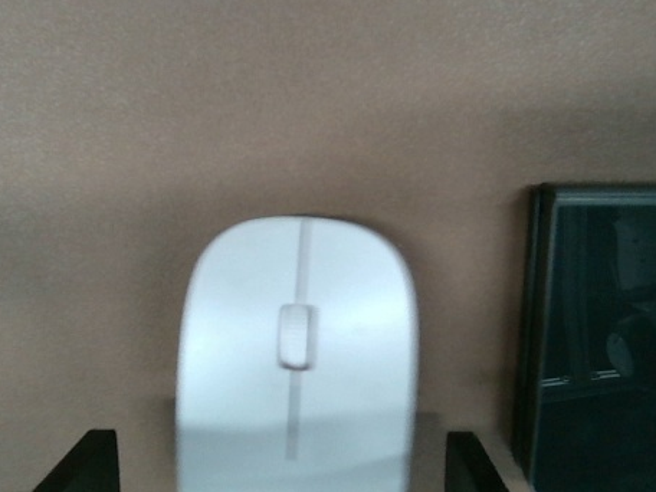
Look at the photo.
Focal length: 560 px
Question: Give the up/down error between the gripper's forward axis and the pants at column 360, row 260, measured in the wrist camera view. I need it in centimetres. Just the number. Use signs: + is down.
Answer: not in view

